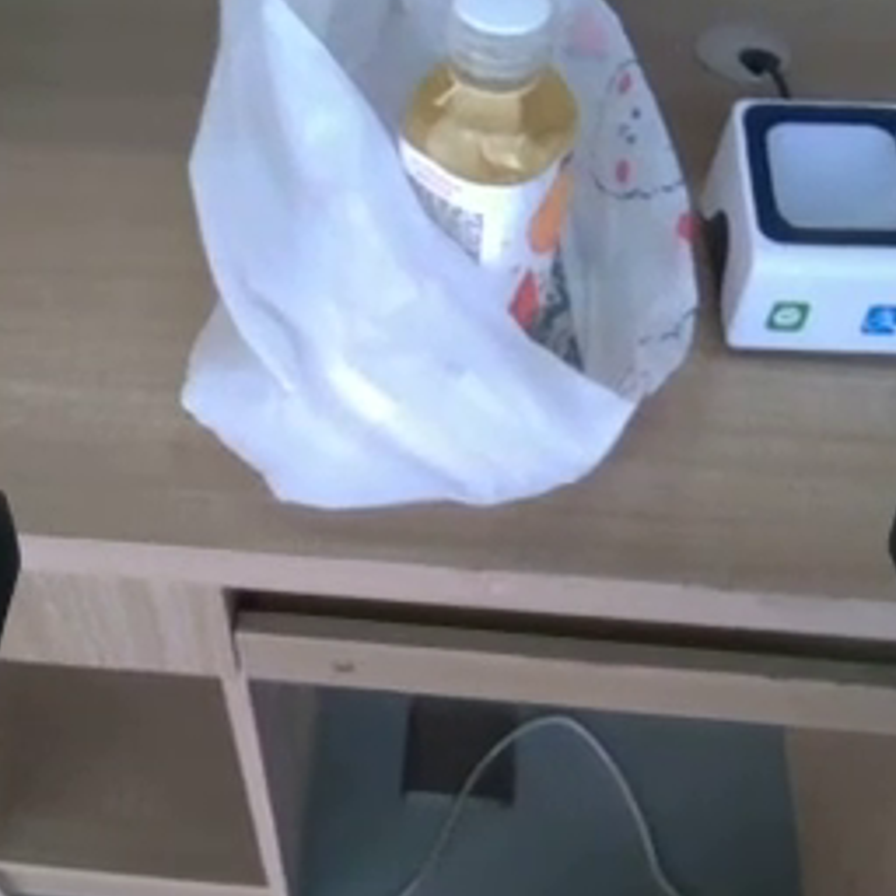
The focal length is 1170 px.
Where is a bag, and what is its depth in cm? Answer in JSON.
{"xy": [379, 390], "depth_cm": 45.7}
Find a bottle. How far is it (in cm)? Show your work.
Position in the image: (488, 145)
Edge pixels: (407, 169), (565, 169)
Size in pixels = 565 − 407 = 158 px
Physical size ≈ 6.0 cm
Distance from the camera = focal length × physical size ÷ size in pixels = 1170 × 6.0 ÷ 158 = 44.4 cm
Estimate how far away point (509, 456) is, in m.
0.45
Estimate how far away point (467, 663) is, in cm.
57.3
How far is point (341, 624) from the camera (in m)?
0.58
